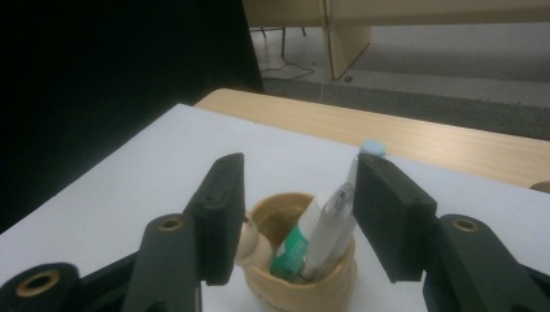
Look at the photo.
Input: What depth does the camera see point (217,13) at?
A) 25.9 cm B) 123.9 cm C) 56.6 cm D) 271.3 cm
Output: B
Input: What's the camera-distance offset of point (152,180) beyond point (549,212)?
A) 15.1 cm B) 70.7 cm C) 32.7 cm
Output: A
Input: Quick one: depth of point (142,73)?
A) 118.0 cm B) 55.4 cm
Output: A
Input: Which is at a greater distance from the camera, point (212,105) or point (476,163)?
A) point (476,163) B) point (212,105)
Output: B
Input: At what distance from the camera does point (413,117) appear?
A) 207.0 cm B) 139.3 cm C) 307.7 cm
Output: B
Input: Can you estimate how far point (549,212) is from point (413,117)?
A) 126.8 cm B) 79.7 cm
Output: A
